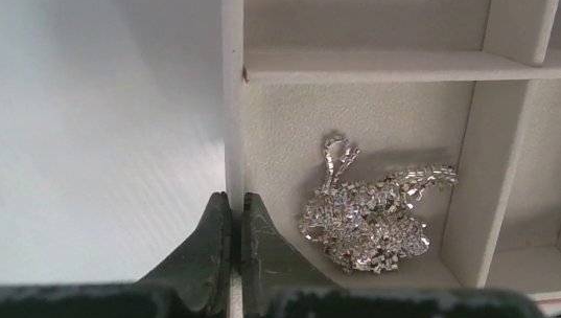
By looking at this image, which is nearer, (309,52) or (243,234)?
(243,234)

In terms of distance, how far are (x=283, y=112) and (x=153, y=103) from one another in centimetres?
6.8

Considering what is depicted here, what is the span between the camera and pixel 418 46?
0.490 ft

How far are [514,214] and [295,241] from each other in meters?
0.092

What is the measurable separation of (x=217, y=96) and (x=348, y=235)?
3.08 inches

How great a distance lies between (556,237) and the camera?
0.197 meters

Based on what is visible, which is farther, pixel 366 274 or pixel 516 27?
pixel 366 274

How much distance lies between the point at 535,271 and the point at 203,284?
0.163 meters

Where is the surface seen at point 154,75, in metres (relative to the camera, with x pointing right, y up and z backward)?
(-0.052, 0.034, -0.180)

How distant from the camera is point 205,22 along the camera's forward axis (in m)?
0.173

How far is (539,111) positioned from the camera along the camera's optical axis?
173mm

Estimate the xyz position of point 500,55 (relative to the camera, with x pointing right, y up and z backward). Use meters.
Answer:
(0.070, 0.033, -0.149)

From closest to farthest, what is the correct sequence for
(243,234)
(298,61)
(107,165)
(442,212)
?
(243,234)
(298,61)
(442,212)
(107,165)

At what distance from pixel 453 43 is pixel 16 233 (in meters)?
0.208

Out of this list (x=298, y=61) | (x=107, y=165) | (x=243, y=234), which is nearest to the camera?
(x=243, y=234)

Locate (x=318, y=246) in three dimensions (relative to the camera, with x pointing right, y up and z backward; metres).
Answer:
(0.014, -0.033, -0.174)

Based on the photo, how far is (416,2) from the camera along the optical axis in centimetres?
14.4

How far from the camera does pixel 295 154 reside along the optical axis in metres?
0.154

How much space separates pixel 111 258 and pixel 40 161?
65 mm

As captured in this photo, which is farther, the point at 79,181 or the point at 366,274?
the point at 79,181

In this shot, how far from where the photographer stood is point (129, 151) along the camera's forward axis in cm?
19.6

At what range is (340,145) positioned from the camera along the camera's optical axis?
0.155 metres

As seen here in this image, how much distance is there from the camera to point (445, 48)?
152 millimetres
